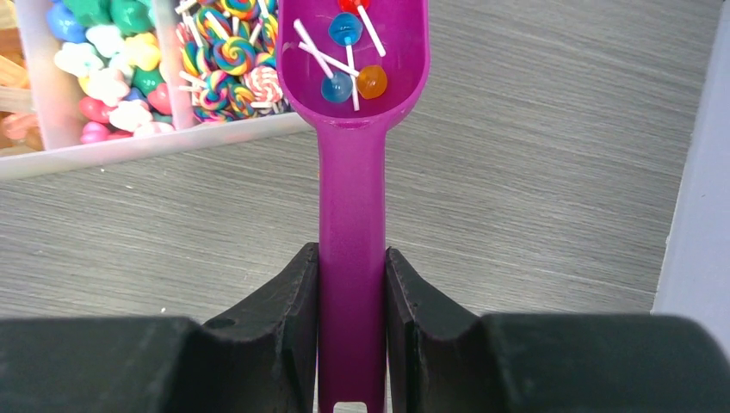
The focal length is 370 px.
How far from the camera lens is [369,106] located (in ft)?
0.439

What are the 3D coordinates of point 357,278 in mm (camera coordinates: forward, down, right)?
(117, 21, -1)

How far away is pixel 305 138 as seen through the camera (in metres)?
0.275

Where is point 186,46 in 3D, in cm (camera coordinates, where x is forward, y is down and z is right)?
(23.1, -10.3, -10.9)

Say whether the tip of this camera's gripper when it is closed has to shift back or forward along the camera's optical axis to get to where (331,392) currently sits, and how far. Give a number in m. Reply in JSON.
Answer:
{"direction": "back", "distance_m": 0.034}

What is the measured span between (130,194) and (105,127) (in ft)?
0.159

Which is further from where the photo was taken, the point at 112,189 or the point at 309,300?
the point at 112,189

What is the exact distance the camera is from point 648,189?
29.8 cm

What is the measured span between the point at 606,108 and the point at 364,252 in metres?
0.280

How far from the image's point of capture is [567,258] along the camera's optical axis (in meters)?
0.292

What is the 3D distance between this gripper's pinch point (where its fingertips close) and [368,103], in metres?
0.059

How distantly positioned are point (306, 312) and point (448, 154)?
0.715ft

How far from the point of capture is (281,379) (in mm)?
64

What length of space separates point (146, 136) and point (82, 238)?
11.0cm

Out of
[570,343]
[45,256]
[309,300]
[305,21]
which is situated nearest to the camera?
[570,343]

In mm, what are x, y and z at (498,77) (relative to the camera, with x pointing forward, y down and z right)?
(287, -103, 107)

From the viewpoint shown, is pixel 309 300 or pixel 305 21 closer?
pixel 309 300

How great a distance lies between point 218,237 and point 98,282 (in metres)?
0.089

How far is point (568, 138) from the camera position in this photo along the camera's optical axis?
292mm

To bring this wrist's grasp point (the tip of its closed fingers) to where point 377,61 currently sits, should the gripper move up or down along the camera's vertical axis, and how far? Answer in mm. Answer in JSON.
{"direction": "up", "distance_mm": 73}

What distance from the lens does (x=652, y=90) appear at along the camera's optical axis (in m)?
0.298

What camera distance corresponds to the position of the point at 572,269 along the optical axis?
29.3 cm

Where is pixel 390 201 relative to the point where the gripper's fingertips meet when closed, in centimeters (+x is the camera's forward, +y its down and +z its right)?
(13.1, -2.5, 2.6)

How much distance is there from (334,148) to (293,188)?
16.2 cm

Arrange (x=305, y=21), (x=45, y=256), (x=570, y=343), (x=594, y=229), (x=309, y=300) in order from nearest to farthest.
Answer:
1. (x=570, y=343)
2. (x=309, y=300)
3. (x=305, y=21)
4. (x=45, y=256)
5. (x=594, y=229)

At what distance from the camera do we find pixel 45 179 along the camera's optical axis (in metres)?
0.259

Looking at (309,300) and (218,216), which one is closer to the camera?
(309,300)
